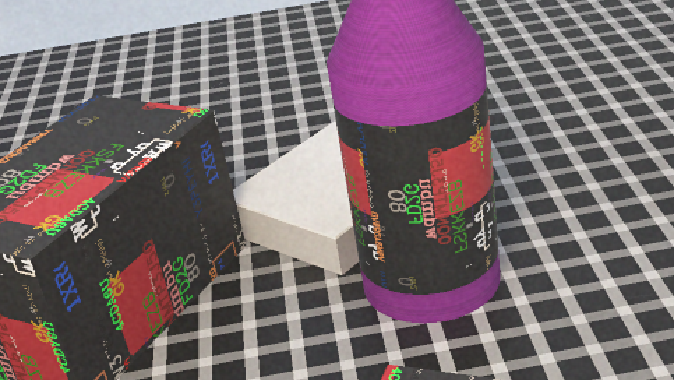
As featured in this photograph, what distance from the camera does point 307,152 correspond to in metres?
0.511

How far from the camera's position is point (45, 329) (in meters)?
0.382

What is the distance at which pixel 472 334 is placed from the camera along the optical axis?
0.403 meters

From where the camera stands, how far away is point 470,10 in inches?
27.52

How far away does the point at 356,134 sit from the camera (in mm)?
379

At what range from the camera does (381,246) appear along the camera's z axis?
401 millimetres

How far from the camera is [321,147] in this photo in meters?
0.514
